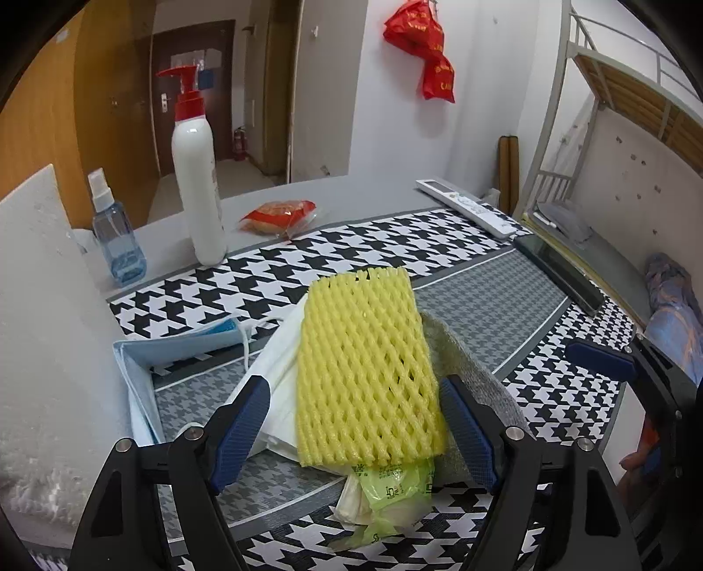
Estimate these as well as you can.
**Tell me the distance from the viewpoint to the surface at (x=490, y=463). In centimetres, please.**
around 6.2 centimetres

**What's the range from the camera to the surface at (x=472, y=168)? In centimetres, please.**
around 169.0 centimetres

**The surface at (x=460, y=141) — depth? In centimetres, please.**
around 145.2 centimetres

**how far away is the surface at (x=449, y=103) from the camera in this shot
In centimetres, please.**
around 120.2 centimetres

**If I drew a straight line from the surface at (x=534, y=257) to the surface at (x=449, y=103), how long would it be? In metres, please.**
around 1.474 metres

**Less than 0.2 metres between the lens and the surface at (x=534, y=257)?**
no

